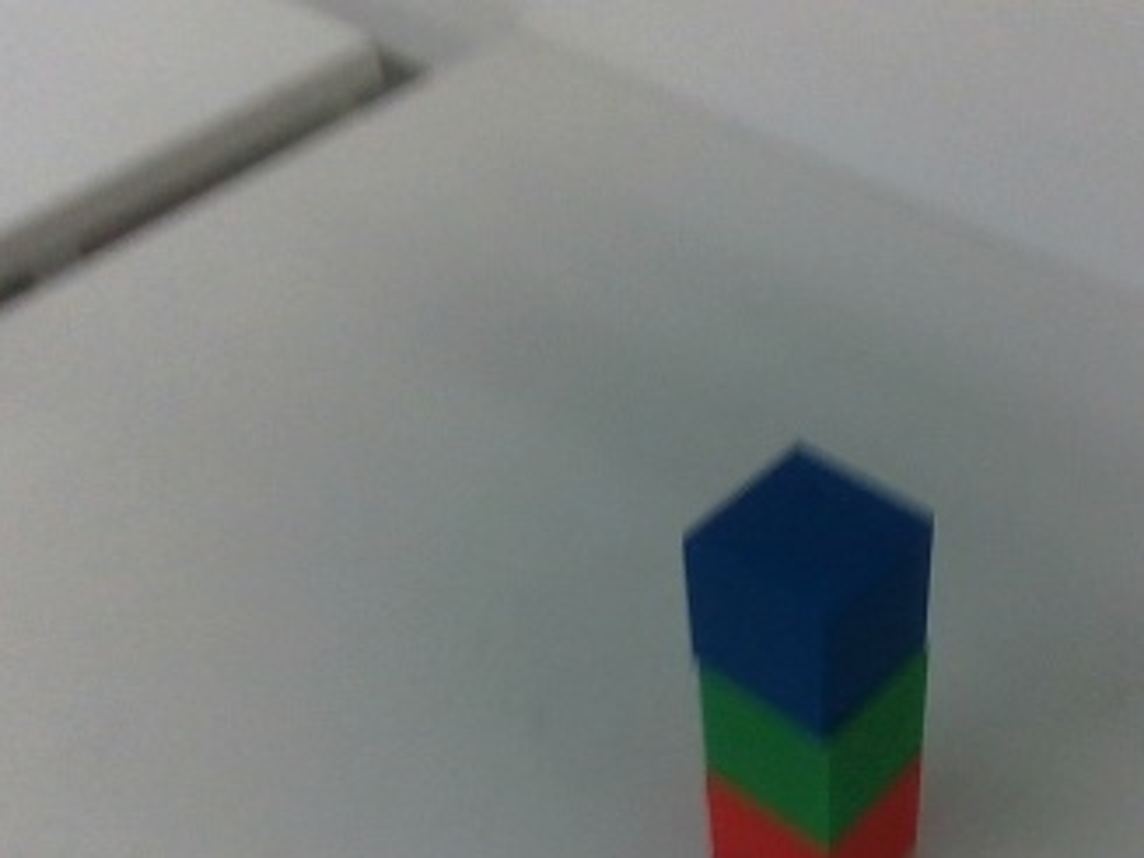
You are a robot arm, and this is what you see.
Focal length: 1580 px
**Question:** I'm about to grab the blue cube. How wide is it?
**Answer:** Around 7.3 cm, I'd say.

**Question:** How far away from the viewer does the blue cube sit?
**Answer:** I'd estimate 42.3 cm.

